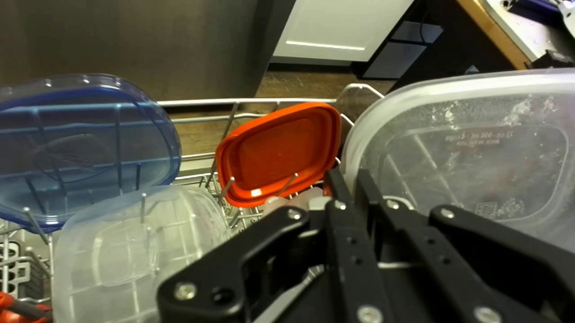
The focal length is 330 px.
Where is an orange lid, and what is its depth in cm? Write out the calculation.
Pixel: (281, 155)
Endpoints: (218, 178), (340, 131)
Size in pixels = √((340 - 218)² + (178 - 131)²) = 131 px
Actual size ≈ 16.5 cm
Depth = focal length · actual size / size in pixels = 330 · 16.5 / 131 = 41.6 cm
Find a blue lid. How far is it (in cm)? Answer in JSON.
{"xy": [85, 153], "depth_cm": 29.4}
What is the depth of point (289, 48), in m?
1.314
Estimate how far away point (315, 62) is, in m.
1.497
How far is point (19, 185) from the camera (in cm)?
28.5
